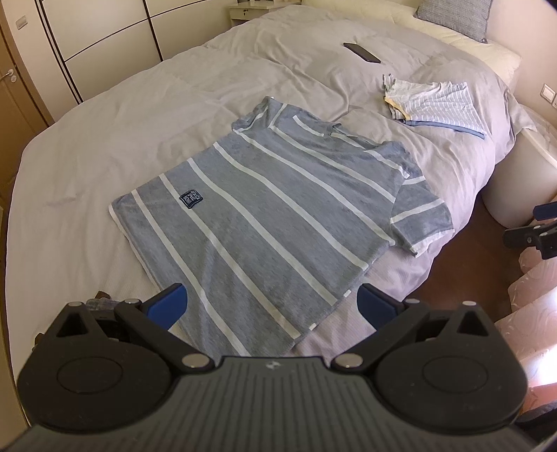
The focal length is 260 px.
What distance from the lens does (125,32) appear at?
137.8 cm

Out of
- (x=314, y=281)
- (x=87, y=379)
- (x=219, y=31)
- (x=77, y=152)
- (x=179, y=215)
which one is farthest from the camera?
(x=219, y=31)

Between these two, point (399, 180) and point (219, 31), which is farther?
point (219, 31)

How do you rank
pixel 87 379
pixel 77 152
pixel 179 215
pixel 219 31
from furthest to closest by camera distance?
1. pixel 219 31
2. pixel 77 152
3. pixel 179 215
4. pixel 87 379

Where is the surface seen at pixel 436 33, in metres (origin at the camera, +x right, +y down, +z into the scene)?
(0.819, -0.995, 0.871)

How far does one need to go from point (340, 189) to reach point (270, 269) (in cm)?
21.1

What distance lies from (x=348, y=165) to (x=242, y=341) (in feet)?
1.318

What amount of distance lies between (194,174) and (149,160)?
0.165m

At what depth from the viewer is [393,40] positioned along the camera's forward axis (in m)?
0.885

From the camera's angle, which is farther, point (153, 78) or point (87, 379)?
point (153, 78)

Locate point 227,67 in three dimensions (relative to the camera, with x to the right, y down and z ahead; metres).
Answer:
(-0.207, -0.654, 0.919)

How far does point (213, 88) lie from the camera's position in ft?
2.707

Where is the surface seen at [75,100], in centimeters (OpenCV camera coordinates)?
(-163.6, -102.2, 143.5)

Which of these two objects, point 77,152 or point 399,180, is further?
point 77,152

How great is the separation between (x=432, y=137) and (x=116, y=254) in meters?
0.821

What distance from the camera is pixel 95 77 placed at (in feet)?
4.777

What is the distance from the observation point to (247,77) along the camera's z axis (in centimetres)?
83.8

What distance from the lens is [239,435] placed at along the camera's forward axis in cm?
3.8

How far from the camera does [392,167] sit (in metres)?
0.511

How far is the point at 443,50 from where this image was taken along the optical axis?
828mm

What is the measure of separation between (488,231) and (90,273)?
153.7 cm

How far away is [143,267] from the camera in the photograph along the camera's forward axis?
447 millimetres

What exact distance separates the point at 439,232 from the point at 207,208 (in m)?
0.470
